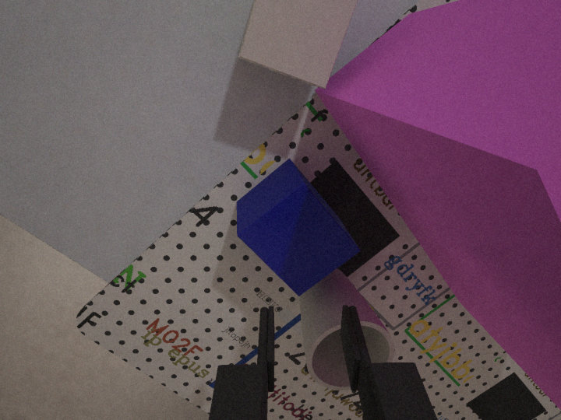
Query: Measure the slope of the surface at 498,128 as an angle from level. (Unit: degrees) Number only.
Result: 90
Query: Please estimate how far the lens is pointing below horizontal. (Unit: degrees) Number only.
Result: 67
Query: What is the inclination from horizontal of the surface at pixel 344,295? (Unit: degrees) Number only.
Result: 84
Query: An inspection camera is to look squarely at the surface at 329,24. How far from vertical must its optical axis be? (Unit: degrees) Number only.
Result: 0
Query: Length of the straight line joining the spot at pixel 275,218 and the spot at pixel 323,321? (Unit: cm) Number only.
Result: 6.5
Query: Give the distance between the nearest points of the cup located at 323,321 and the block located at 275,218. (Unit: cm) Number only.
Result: 1.6
